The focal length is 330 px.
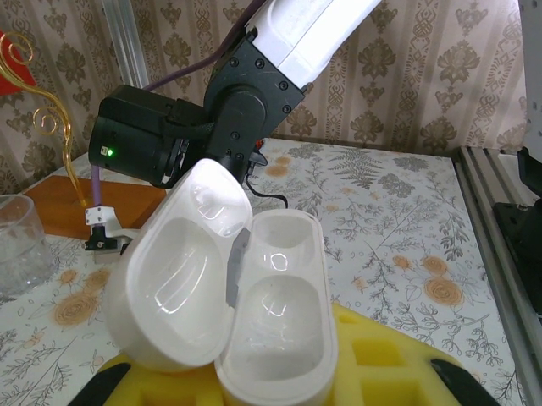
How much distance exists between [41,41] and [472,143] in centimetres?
82.0

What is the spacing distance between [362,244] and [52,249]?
1.332 feet

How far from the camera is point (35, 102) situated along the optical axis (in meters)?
0.571

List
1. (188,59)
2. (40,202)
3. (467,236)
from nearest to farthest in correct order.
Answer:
1. (467,236)
2. (40,202)
3. (188,59)

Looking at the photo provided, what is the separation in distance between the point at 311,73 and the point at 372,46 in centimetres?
45.3

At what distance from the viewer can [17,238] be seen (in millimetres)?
340

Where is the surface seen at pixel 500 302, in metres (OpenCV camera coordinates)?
(0.245, 0.107, 0.352)

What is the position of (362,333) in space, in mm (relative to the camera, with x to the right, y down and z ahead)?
(19, 28, 71)

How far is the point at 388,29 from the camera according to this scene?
58.6cm

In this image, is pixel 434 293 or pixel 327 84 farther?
pixel 327 84

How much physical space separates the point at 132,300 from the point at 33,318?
390mm

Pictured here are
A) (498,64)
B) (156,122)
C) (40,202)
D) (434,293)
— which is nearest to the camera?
(156,122)

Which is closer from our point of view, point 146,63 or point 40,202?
point 40,202

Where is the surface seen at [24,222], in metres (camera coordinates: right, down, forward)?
(-0.261, 0.019, 0.342)

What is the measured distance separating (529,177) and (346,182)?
254 mm

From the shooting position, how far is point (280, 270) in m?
0.075

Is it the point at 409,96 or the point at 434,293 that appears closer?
the point at 434,293

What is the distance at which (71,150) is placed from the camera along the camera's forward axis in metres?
0.656

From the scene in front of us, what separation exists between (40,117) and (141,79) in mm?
261

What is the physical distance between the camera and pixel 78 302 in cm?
35.8

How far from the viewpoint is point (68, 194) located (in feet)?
1.663

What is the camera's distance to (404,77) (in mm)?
622

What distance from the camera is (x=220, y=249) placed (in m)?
0.075
